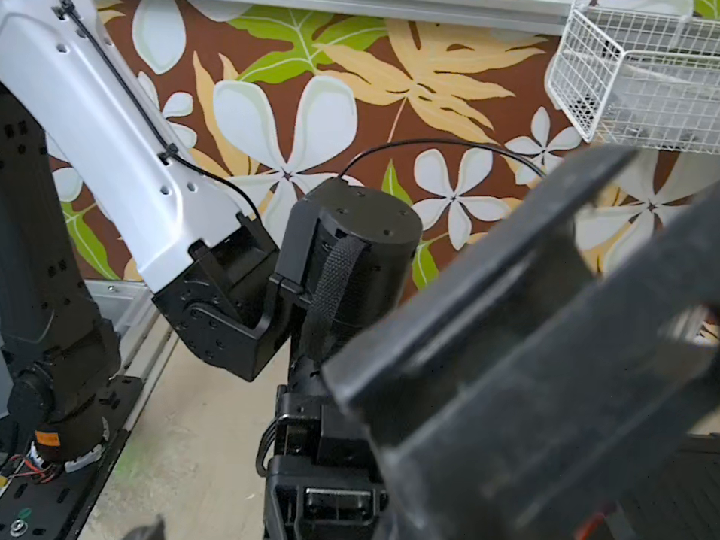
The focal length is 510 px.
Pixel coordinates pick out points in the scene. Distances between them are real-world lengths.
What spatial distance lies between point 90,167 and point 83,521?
32.8 centimetres

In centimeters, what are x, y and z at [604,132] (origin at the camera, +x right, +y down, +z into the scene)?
(23.8, -12.5, 50.4)

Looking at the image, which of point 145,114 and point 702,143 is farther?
point 702,143

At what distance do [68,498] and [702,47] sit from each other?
0.797m

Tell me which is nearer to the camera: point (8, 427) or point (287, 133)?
point (8, 427)

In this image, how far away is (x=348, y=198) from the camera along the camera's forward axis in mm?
284

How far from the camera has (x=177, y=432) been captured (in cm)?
55.2

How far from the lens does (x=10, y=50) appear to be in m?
0.288

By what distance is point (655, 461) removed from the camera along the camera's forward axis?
0.212 ft

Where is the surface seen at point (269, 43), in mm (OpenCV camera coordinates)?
(-110, -257, 610)

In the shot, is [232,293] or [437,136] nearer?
[232,293]

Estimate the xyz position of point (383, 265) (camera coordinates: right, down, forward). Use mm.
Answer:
(12, -2, 263)

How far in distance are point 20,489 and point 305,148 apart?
472 mm

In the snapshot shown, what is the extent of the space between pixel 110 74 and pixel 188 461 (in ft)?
1.229

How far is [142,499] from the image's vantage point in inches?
18.97

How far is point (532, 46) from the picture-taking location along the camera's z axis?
61.3cm

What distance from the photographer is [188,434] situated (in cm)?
55.1

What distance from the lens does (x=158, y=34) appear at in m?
0.606

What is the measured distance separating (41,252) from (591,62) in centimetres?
53.5

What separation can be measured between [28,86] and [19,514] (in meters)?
0.359

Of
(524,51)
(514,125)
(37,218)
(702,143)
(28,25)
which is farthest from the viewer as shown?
(514,125)

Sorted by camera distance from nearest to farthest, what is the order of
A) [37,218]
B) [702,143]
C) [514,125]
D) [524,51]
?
[37,218], [702,143], [524,51], [514,125]

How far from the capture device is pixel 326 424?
22.1 centimetres
